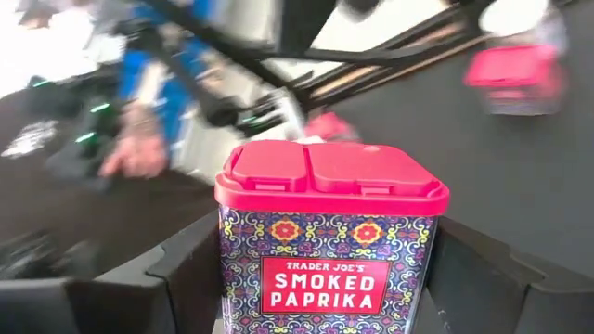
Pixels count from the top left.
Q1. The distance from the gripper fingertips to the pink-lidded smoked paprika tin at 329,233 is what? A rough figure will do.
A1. roughly 3 cm

